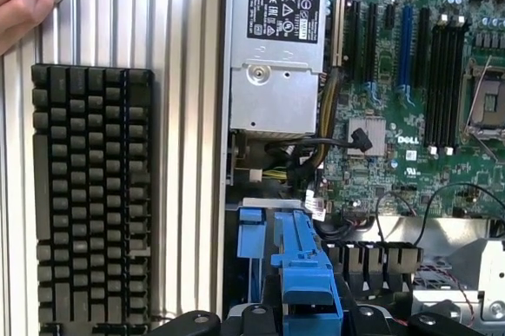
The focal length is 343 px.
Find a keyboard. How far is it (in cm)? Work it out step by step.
Position in the image: (91, 214)
Opposite edges: (37, 225), (151, 222)
Apparent size = sqrt((151 - 37)**2 + (225 - 222)**2) = 114 px
Physical size ~ 12.1 cm
Distance from the camera = focal length * physical size / apparent size = 343 * 12.1 / 114 = 36.4 cm
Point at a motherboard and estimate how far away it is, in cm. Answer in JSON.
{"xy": [434, 109], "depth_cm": 41.0}
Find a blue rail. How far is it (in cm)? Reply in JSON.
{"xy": [306, 278], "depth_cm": 12.6}
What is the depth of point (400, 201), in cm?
42.0
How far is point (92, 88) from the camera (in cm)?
36.0
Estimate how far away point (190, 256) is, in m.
0.414
